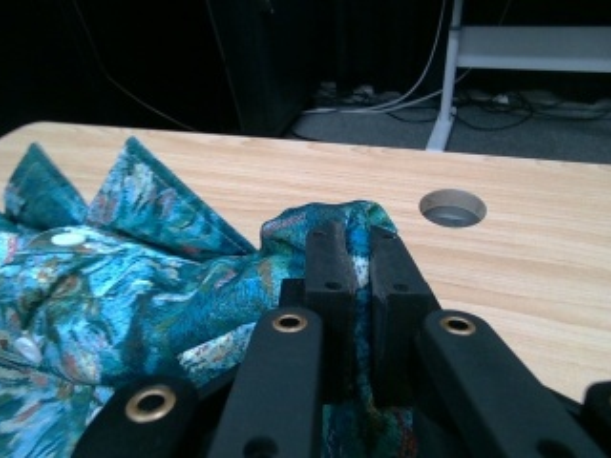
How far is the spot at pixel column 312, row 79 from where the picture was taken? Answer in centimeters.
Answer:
It's roughly 194.6 centimeters from the lens.
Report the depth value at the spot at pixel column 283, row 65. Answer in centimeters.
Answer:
161.6 centimeters or so.
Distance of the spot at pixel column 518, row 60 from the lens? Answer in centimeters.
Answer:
Close to 151.4 centimeters.
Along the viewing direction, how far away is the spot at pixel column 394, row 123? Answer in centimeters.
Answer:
Its depth is about 179.8 centimeters.
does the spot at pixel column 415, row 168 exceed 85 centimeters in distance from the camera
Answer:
no
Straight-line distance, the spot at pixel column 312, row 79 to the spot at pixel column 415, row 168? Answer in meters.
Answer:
roughly 1.706 meters
